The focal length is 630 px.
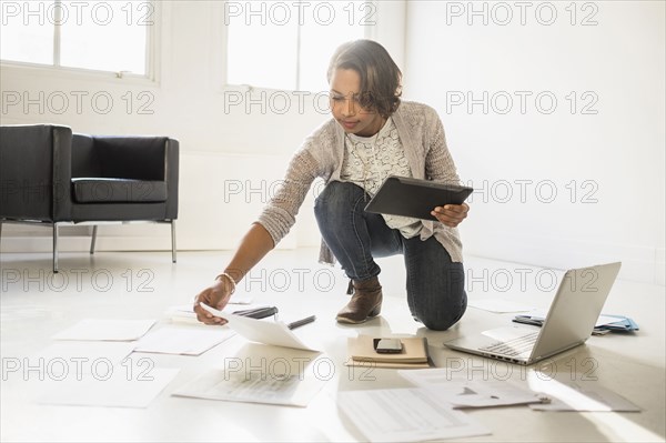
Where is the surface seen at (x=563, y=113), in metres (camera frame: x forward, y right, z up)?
(3.62, 1.31, 0.61)

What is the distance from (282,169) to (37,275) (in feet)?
6.72

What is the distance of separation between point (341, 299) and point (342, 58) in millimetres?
1075

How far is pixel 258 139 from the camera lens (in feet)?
15.1

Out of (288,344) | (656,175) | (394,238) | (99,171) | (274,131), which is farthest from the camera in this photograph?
(274,131)

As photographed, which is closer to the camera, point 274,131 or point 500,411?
point 500,411

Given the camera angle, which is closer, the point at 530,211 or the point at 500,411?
the point at 500,411

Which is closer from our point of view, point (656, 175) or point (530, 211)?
point (656, 175)

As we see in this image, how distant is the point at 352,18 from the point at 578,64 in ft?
6.88

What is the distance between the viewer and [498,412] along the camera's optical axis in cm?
117

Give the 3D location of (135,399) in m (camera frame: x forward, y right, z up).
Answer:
(1.20, -0.37, -0.34)

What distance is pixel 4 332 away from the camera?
1761mm

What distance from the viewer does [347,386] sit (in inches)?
51.8

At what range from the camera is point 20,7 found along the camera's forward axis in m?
3.97

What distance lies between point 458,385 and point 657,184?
230cm

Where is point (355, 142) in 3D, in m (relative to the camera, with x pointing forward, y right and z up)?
(1.87, 0.07, 0.23)

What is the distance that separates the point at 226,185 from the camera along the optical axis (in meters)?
4.40

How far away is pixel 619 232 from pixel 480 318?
5.02 feet

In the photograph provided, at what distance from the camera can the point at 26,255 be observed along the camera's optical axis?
12.3 feet

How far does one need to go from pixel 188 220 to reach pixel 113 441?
11.1 feet

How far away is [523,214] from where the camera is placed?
393 cm

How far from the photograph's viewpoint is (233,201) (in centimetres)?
444

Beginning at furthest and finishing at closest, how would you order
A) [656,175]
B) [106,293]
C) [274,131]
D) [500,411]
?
[274,131], [656,175], [106,293], [500,411]
